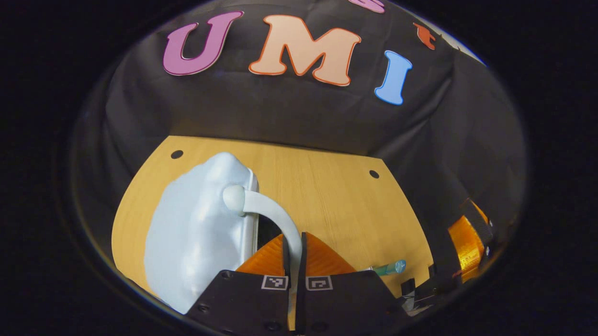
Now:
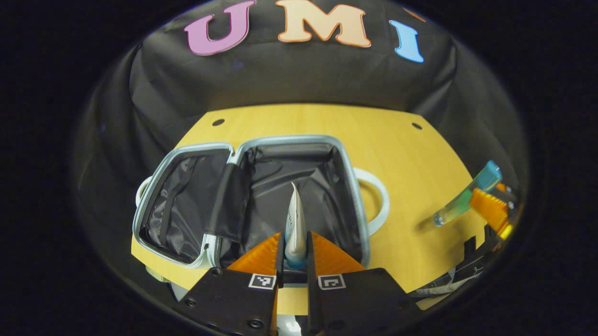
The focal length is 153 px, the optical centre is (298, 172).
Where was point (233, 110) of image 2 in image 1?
[193, 140]
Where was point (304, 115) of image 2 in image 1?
[260, 157]
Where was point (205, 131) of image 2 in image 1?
[163, 163]
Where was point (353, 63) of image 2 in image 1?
[321, 105]
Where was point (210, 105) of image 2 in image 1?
[172, 130]
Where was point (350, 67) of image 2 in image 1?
[318, 108]
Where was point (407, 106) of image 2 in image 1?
[369, 150]
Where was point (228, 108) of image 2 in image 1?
[189, 136]
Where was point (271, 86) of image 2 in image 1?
[232, 121]
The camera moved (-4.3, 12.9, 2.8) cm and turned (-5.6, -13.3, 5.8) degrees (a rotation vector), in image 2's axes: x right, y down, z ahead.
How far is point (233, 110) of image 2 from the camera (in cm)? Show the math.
In image 1: (193, 140)
Lens distortion: too large to triangulate
Estimated depth ≈ 58.7 cm
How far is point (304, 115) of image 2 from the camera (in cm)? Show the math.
In image 1: (260, 157)
Lens distortion: too large to triangulate
Estimated depth ≈ 52.6 cm
